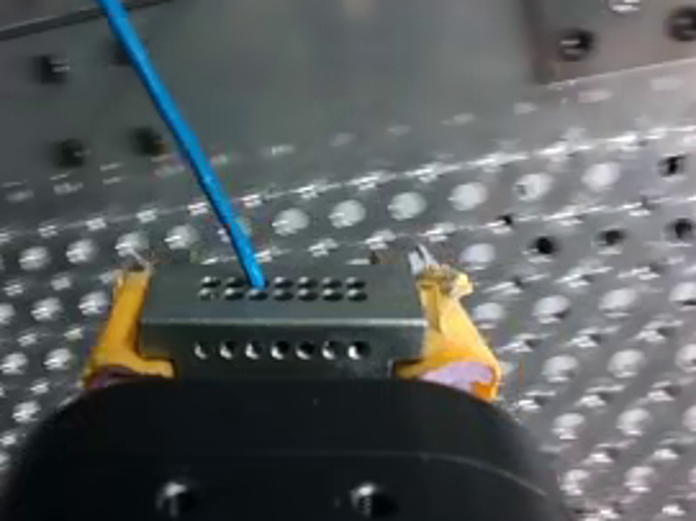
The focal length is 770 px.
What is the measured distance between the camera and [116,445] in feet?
0.252

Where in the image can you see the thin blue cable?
(163, 101)

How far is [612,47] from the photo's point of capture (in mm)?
237

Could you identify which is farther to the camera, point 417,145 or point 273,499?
point 417,145

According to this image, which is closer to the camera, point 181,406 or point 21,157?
point 181,406

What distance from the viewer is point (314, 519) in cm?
7.0

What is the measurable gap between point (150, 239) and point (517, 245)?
0.420 feet

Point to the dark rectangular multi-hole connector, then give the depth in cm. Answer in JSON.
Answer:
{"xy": [283, 309], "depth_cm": 11.5}

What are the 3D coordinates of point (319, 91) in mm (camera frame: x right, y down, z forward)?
(-9, -56, 256)

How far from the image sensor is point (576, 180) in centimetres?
25.1

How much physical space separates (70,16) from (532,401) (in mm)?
213

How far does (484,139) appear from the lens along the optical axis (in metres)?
0.252

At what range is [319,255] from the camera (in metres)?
0.266

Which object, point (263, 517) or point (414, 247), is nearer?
point (263, 517)

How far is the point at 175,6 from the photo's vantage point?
257 mm

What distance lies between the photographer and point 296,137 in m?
0.260

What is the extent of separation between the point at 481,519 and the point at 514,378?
0.718ft

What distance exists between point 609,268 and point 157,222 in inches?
6.13

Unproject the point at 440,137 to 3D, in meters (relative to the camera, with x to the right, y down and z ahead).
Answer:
(0.030, -0.040, 0.254)
